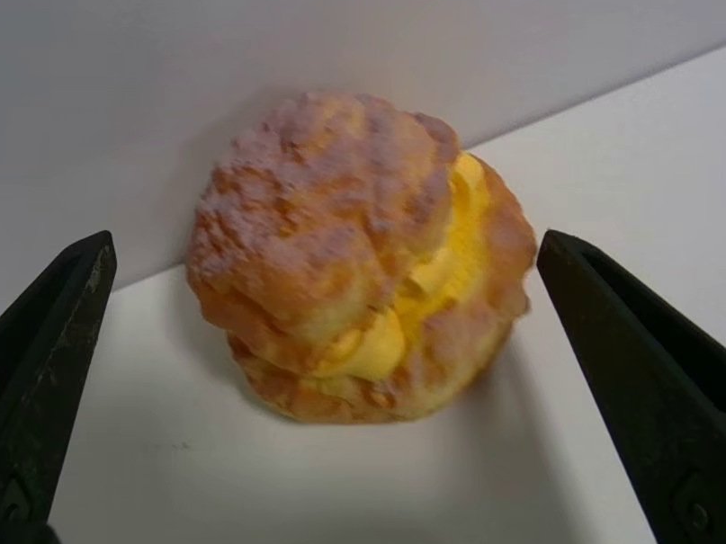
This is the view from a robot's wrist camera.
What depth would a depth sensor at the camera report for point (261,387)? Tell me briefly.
Looks like 137 mm.
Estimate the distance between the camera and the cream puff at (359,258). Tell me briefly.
It's 111 mm away.
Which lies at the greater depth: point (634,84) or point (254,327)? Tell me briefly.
Point (634,84) is further away.
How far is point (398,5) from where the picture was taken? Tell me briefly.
Depth: 135 mm.
